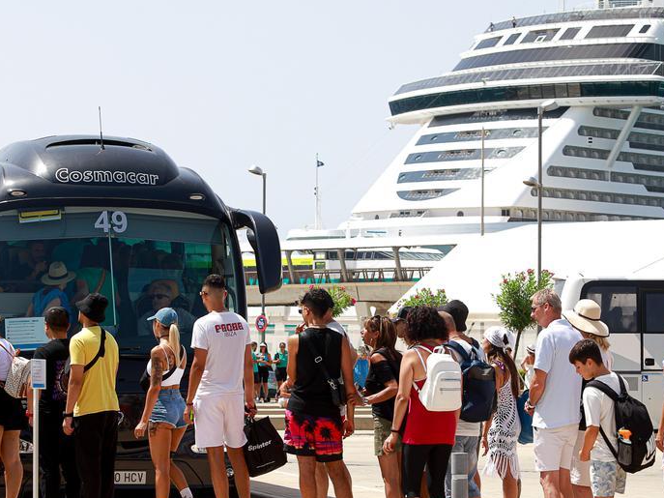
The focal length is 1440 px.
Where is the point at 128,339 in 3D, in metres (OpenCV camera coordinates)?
(-1.69, 0.75, 11.94)

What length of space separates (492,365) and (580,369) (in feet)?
4.24

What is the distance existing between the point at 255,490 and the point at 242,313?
1878 mm

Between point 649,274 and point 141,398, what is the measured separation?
47.7 feet

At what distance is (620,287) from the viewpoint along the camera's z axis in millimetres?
23858

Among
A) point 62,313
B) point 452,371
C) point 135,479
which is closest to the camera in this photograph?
point 452,371

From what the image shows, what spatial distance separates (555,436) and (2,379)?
12.9 ft

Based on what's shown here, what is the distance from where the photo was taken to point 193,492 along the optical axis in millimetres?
12384

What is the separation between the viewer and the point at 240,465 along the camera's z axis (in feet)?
32.2

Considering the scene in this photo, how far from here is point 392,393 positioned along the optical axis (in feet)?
30.4

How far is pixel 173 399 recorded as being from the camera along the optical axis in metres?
10.1

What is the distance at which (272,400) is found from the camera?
115 ft

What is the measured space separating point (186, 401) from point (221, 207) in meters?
2.80

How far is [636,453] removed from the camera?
8.09 m

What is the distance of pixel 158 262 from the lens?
12305 mm

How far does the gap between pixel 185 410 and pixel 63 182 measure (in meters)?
3.25

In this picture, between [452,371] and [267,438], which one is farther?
[267,438]

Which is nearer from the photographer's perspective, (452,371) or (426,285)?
(452,371)

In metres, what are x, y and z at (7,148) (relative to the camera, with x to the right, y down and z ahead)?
(-2.98, -0.92, 13.26)

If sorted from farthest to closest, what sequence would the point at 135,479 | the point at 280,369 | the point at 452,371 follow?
1. the point at 280,369
2. the point at 135,479
3. the point at 452,371

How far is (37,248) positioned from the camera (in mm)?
12091

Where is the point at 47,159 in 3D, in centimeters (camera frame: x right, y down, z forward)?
(-248, -78, 1261)

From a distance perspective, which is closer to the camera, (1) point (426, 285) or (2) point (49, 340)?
(2) point (49, 340)
